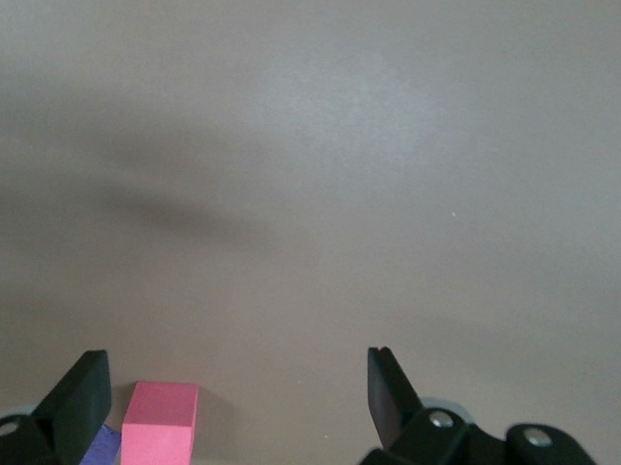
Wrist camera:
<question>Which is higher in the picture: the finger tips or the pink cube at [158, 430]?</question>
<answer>In the picture, the finger tips appear higher than the pink cube at [158, 430].</answer>
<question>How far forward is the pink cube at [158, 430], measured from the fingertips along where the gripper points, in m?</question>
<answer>About 0.189 m.</answer>
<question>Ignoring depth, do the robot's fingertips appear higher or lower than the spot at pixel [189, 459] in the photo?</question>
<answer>In the photo, the robot's fingertips appear higher than the spot at pixel [189, 459].</answer>
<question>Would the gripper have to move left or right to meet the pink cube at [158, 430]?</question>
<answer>It's left for the pink cube at [158, 430].</answer>
